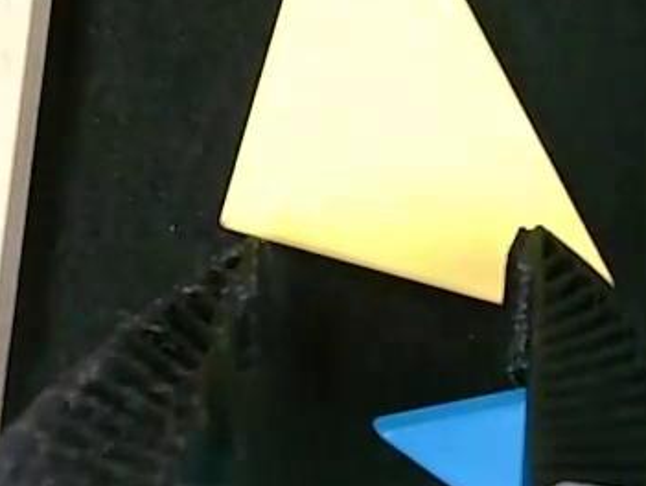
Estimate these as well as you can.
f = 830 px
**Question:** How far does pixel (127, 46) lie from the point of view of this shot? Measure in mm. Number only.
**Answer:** 133

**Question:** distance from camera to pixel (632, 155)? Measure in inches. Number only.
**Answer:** 5.5

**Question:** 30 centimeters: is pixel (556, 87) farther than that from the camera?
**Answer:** No

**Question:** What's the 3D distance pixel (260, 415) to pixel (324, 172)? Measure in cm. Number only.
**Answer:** 4.1

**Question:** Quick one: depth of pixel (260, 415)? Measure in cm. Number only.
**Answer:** 14.1

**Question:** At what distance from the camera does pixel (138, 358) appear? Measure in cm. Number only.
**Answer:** 10.4

